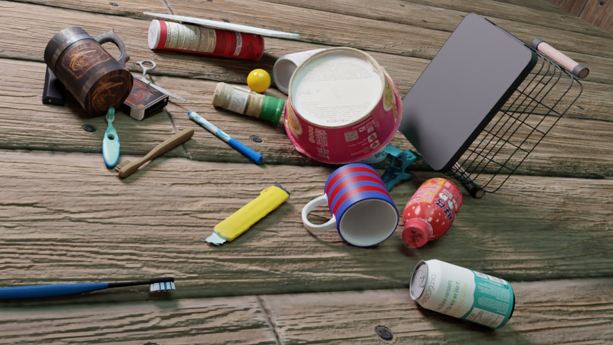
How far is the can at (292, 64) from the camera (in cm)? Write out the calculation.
Edge pixels: (320, 48), (284, 93)
Physical size parallel to the image plane ≈ 10.6 cm
Size in pixels = √((320 - 284)² + (93 - 48)²) = 58 px
Focal length ≈ 640 px
Distance from the camera = focal length × physical size / size in pixels = 640 × 10.6 / 58 = 117.0 cm
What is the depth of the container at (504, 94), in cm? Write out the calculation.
Edge pixels: (539, 39), (437, 170)
Physical size parallel to the image plane ≈ 24.7 cm
Size in pixels = √((539 - 437)² + (170 - 39)²) = 166 px
Distance from the camera = focal length × physical size / size in pixels = 640 × 24.7 / 166 = 95.2 cm
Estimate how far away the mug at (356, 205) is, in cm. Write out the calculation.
Edge pixels: (301, 214), (399, 215)
Physical size parallel to the image plane ≈ 12.2 cm
Size in pixels = √((399 - 301)² + (215 - 214)²) = 98 px
Distance from the camera = focal length × physical size / size in pixels = 640 × 12.2 / 98 = 79.7 cm
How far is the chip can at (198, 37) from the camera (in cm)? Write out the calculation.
Edge pixels: (148, 34), (264, 46)
Physical size parallel to the image plane ≈ 21.6 cm
Size in pixels = √((264 - 148)² + (46 - 34)²) = 117 px
Distance from the camera = focal length × physical size / size in pixels = 640 × 21.6 / 117 = 118.2 cm
